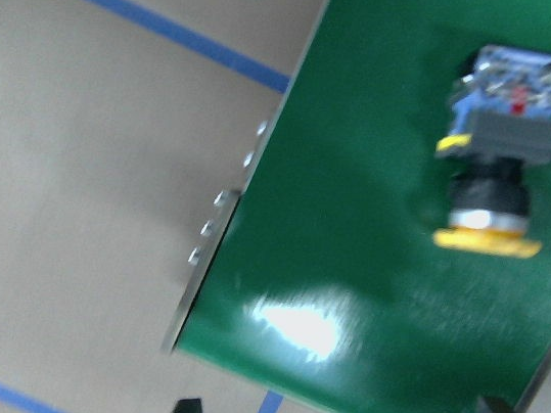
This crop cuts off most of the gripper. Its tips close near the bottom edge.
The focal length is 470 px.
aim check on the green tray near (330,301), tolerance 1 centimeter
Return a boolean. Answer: false
